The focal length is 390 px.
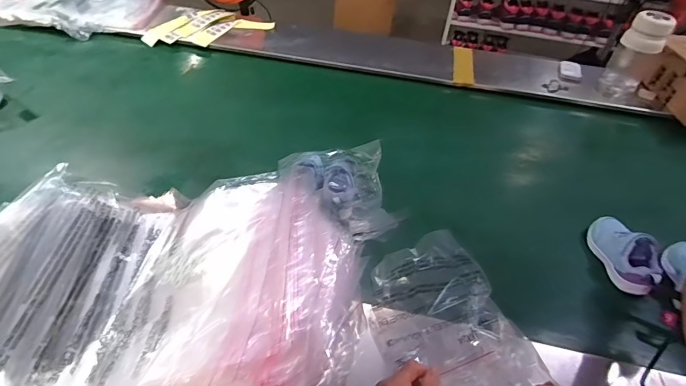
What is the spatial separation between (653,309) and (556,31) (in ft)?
6.290

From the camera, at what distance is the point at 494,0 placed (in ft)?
6.948

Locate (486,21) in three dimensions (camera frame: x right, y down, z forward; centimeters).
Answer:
(75.8, -90.7, 210.2)

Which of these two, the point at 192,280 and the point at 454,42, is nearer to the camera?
the point at 192,280

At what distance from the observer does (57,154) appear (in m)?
0.875

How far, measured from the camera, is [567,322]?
2.200 feet

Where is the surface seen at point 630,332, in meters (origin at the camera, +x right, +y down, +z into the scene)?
(0.453, 0.221, 0.626)

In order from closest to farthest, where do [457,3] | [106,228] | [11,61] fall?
[106,228] < [11,61] < [457,3]

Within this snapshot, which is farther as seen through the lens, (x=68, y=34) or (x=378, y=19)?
(x=378, y=19)

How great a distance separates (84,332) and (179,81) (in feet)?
2.751

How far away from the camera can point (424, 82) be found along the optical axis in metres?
1.132

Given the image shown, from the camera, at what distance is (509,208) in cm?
97.9

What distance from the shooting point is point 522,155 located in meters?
1.031

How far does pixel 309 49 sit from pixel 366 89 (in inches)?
9.45

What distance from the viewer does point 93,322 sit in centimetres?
45.0

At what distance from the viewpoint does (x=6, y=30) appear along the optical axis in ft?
3.840

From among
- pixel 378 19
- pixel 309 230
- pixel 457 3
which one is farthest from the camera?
pixel 378 19

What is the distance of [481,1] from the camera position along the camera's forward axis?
2.121m

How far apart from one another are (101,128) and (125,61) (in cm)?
25.2

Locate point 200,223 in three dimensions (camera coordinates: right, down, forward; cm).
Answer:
(-18.7, 4.0, 51.5)

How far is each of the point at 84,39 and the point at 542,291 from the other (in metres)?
1.386

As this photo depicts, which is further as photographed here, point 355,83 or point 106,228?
point 355,83

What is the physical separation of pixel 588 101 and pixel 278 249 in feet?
3.372
